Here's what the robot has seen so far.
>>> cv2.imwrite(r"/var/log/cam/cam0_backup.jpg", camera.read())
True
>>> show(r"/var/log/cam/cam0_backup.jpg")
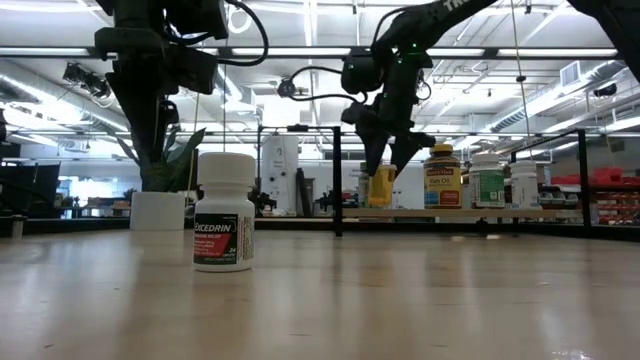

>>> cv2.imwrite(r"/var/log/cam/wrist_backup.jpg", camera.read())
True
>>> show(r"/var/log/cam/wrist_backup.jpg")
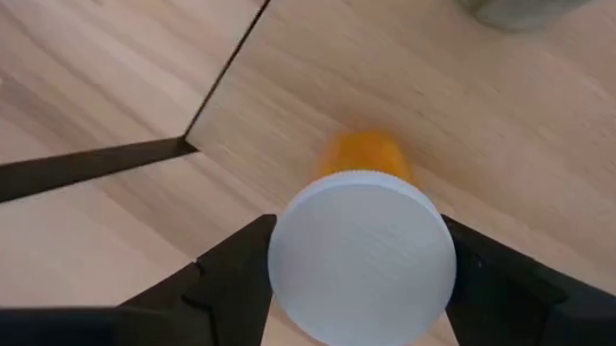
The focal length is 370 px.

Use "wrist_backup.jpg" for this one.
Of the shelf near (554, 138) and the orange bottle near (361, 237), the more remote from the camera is the shelf.
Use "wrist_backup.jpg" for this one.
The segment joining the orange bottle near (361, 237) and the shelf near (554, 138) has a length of 110 mm.
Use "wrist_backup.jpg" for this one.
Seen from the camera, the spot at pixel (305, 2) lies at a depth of 153 mm.
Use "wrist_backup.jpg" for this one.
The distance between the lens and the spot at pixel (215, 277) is 69 mm.
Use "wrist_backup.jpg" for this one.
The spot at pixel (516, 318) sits 65 mm from the camera.
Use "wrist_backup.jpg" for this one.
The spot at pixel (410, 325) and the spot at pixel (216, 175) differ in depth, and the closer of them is the spot at pixel (410, 325).
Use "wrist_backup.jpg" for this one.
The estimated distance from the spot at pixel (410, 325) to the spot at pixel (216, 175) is 156 mm.
